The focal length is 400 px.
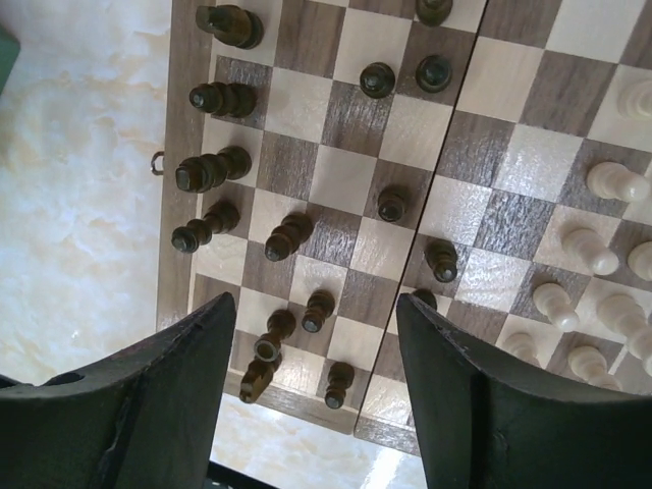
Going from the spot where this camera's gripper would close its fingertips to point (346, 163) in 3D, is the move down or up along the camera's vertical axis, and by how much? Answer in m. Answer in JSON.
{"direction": "up", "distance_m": 0.062}

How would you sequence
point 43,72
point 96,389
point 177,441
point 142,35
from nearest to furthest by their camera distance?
point 96,389 → point 177,441 → point 142,35 → point 43,72

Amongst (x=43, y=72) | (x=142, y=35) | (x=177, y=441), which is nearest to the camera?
(x=177, y=441)

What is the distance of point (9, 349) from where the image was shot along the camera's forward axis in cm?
33.8

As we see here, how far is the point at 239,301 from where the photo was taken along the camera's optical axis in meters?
0.242

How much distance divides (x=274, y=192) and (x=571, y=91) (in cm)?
14.5

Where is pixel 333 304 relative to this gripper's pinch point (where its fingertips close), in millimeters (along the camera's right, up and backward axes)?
(8, -12, -77)

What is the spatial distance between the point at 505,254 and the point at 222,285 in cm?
15.9

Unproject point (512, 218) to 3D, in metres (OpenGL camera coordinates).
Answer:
(0.091, 0.014, -0.193)

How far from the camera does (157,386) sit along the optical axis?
3.08 inches

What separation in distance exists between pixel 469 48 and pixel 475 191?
2.49 inches

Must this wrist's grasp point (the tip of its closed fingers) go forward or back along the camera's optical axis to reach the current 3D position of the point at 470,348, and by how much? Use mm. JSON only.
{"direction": "back", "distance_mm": 56}

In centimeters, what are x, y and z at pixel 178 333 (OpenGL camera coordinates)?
(-3.7, -2.2, -10.1)

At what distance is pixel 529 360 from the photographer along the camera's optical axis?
7.85 inches

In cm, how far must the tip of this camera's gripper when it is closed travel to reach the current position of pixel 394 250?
7.5

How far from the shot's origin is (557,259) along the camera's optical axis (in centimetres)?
19.5

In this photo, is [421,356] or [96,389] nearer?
[96,389]

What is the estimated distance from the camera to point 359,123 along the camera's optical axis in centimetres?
19.3

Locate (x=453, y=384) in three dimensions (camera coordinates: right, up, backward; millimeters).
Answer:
(28, -30, -88)

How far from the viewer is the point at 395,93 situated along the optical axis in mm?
185

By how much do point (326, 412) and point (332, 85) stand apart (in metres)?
0.196

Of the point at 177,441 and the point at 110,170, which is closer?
the point at 177,441

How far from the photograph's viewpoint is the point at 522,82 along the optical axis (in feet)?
0.566

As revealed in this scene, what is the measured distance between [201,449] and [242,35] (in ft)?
0.525

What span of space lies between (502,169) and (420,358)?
113 mm

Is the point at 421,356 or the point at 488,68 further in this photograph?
the point at 488,68

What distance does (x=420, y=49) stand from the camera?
17.6 cm
